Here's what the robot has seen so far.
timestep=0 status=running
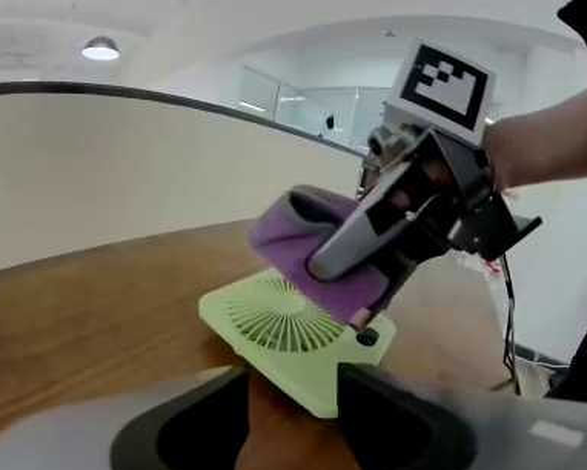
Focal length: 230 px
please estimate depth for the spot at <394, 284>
0.158 m
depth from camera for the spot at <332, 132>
3.990 m
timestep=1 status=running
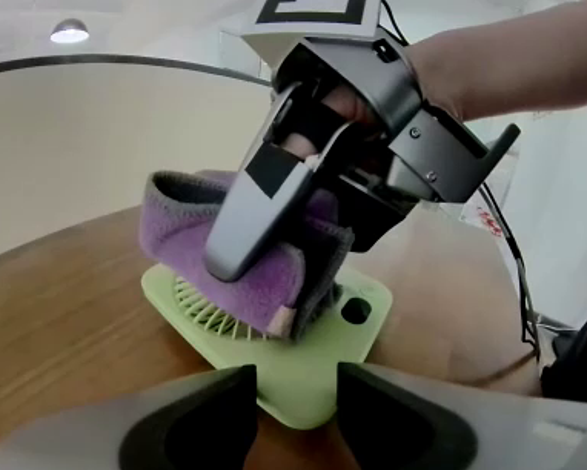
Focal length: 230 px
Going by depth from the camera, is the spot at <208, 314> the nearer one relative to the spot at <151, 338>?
yes
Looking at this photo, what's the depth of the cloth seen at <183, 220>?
0.130 m
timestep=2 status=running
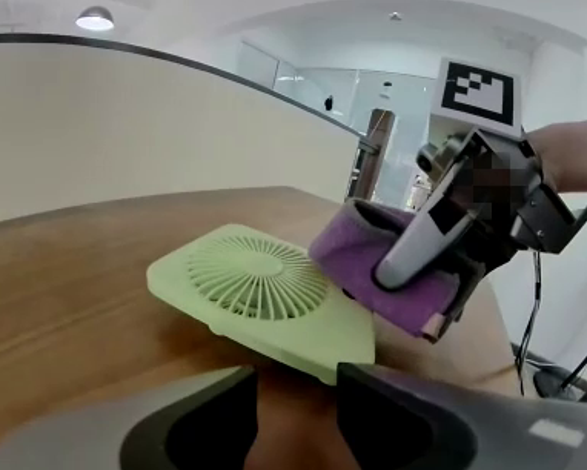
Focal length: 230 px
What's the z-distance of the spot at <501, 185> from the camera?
0.123 m
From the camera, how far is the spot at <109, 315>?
0.147 m
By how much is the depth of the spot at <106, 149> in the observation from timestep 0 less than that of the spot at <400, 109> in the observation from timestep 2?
2.914 m
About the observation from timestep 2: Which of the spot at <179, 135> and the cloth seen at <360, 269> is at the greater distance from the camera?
the spot at <179, 135>
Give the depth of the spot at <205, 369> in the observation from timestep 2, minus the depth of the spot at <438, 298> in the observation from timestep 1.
-0.090 m
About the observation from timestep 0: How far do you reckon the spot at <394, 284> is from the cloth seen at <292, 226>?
0.085 m
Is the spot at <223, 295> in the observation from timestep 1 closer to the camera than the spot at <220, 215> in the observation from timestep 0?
yes
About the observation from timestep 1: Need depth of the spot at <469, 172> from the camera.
0.109 m
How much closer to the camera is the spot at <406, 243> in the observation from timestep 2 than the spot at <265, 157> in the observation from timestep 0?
0.482 m
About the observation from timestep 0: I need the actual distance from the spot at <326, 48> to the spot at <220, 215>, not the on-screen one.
4.510 m
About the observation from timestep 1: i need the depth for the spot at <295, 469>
0.086 m
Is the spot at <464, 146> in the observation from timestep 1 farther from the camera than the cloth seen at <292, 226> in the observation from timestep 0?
no
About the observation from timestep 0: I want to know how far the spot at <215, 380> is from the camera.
0.077 m
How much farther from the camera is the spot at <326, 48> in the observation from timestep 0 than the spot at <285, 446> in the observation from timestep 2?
3.450 m
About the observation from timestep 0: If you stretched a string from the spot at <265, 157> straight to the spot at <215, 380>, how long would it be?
0.615 m
